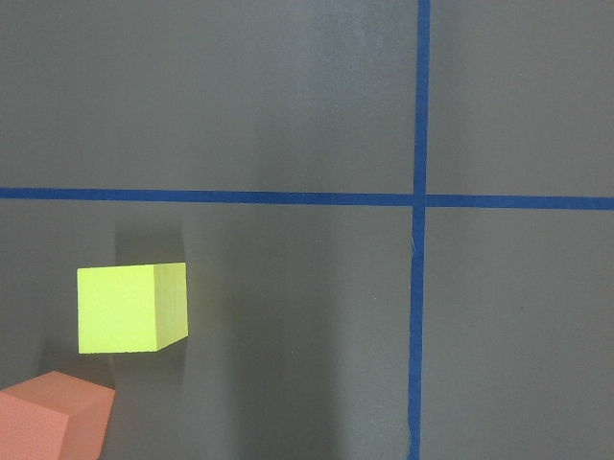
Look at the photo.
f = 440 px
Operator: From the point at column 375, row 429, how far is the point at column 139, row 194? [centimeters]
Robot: 28.2 centimeters.
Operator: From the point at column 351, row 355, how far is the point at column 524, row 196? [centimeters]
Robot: 18.9 centimeters.
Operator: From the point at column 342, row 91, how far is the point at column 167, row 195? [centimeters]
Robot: 17.5 centimeters.
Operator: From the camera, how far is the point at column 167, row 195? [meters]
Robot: 0.386 meters.
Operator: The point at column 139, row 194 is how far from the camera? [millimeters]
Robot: 389 millimeters.
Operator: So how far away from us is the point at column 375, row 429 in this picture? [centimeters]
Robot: 35.9 centimeters.
